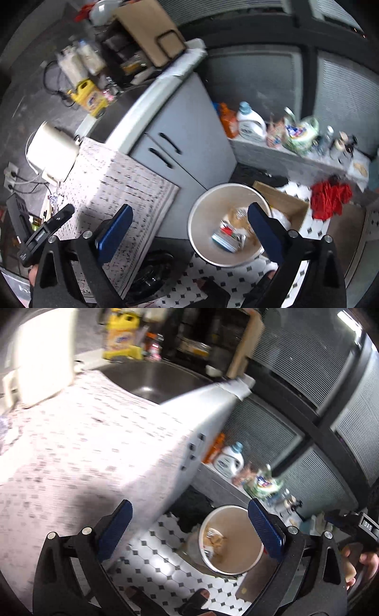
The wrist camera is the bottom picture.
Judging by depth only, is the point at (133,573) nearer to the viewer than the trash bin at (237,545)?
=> No.
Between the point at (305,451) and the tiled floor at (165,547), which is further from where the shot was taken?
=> The tiled floor at (165,547).
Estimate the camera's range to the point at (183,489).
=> 102.9 cm.
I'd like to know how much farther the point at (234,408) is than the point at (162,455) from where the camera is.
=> 53.1 cm.
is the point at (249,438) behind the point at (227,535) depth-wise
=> Yes.
